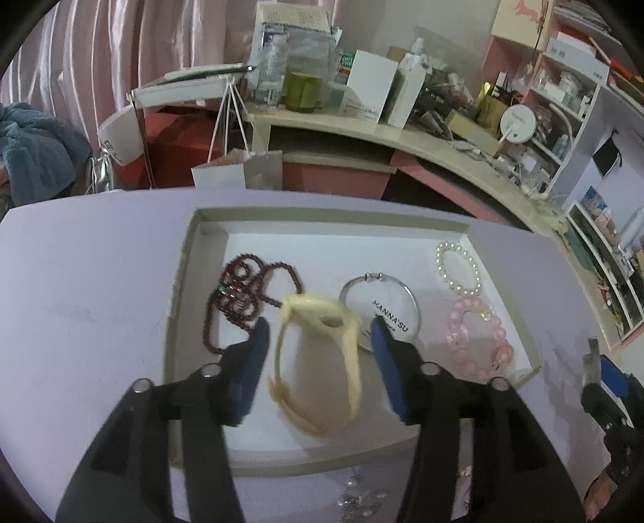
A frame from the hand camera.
The camera depth at the spot at 213,296 is 16 centimetres.
Measured point to point, the spot at 372,61 and the spot at 283,398 are 67 centimetres apart.
The distance from the spot at 168,204 to the spot at 477,150 is 89 centimetres.
